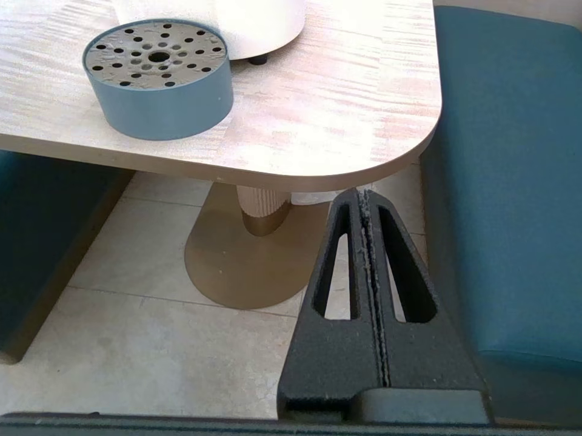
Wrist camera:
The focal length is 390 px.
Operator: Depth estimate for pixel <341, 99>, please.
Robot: It's 0.385 meters away.
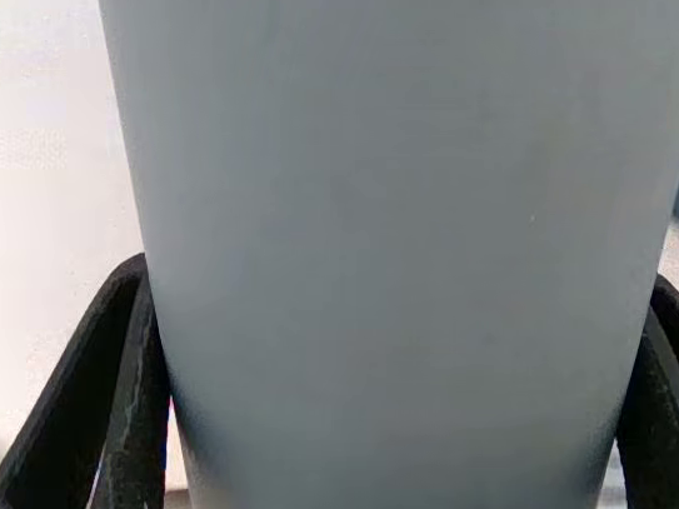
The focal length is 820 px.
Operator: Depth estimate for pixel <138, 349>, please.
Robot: It's 0.098 meters away.
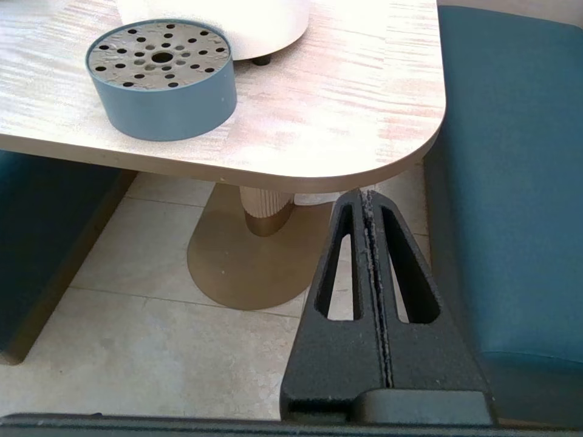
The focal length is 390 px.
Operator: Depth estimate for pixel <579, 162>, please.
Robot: It's 0.742 meters away.
